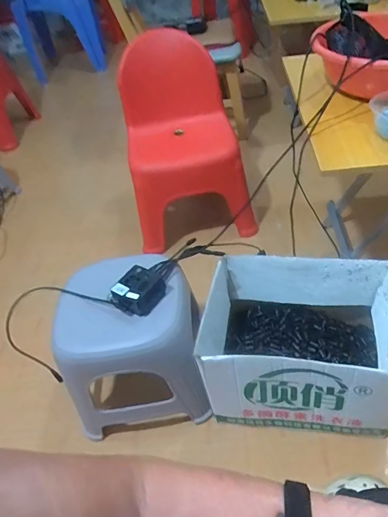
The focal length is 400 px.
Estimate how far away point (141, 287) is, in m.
0.76
